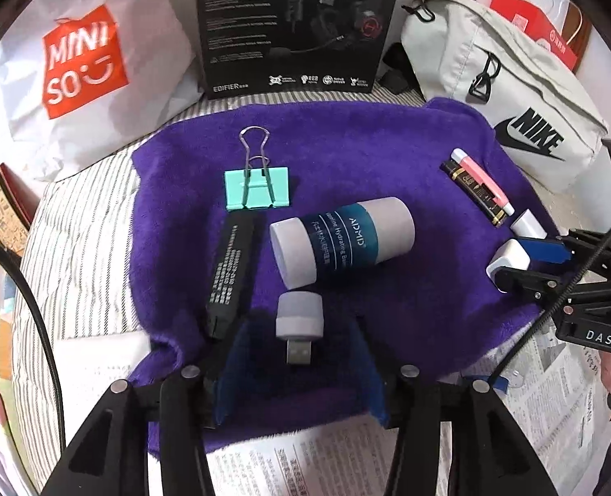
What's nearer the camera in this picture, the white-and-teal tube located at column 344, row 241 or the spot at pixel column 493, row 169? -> The white-and-teal tube located at column 344, row 241
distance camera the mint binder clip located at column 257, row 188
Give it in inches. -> ~6.3in
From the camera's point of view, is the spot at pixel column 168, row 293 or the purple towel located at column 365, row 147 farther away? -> The purple towel located at column 365, row 147
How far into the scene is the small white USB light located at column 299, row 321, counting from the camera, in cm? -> ~11.2cm
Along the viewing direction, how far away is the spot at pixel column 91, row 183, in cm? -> ~17.8cm
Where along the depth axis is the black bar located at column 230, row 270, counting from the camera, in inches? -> ~5.2in
